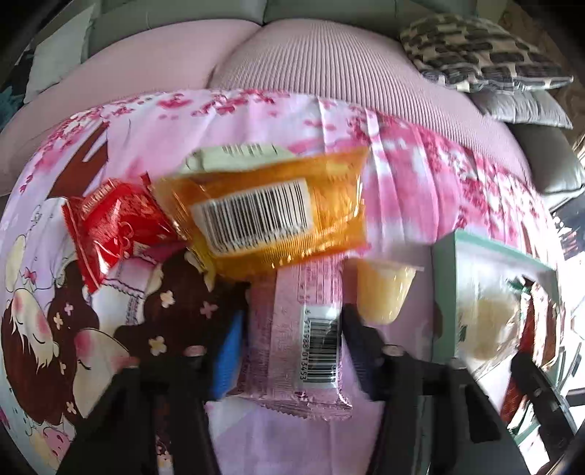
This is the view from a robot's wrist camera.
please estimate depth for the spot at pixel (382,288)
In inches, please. 4.5 in
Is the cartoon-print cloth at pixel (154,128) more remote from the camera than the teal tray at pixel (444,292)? yes
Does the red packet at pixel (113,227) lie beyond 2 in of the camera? yes
